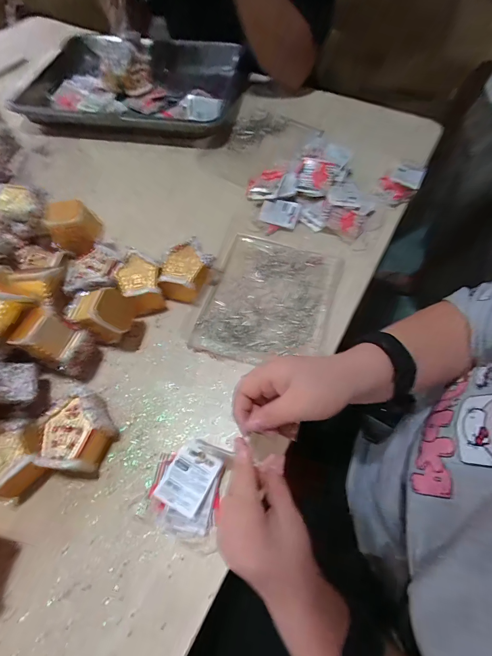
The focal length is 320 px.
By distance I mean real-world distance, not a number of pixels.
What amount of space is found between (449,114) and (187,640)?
3.637 ft

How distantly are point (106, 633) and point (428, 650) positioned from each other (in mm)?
270

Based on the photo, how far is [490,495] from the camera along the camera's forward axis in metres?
0.230

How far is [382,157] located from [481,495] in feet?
1.978

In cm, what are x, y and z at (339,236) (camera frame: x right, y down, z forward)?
(14.5, -14.1, 49.1)

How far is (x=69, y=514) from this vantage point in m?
0.320

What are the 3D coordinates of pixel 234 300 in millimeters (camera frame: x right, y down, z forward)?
(-16, -39, 445)

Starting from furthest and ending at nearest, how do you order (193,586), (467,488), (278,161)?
(278,161) → (193,586) → (467,488)

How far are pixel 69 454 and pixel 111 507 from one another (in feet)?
0.232

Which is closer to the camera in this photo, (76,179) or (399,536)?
(399,536)

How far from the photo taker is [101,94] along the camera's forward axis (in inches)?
26.24

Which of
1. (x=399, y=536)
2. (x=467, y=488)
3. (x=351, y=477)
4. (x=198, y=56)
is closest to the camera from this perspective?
(x=467, y=488)

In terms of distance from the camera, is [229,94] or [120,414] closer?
[120,414]

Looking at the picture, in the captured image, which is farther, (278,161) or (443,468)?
(278,161)

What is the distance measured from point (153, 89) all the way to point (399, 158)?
52.1 cm

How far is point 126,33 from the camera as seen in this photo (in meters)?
0.671

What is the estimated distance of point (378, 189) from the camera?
1.727ft

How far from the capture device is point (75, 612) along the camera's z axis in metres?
0.288

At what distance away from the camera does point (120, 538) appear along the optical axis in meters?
0.312

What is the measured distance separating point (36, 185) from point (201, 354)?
0.492 metres

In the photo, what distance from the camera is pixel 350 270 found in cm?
47.0

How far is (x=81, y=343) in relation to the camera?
0.369 m

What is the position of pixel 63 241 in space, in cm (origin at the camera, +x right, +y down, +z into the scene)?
(-25.3, -12.1, 44.1)
